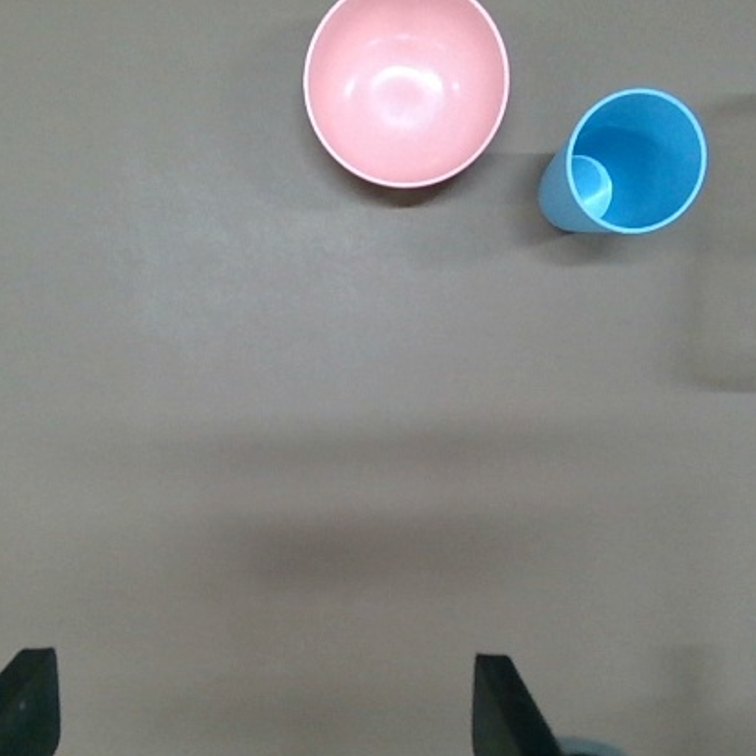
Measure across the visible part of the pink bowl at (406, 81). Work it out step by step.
Physical span ≈ 13.2 cm
Opposite edges: (333, 153), (480, 6)
Apparent span = √((480 − 333)² + (153 − 6)²) = 208 px
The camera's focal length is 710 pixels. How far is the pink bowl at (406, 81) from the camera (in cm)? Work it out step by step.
Depth = focal length × physical span ÷ apparent span = 710 × 13.2 ÷ 208 = 45.1 cm
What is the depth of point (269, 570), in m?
0.562
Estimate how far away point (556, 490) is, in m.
0.551
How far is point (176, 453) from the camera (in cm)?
55.1
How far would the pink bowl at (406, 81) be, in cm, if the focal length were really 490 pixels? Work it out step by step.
Depth = focal length × physical span ÷ apparent span = 490 × 13.2 ÷ 208 = 31.1 cm
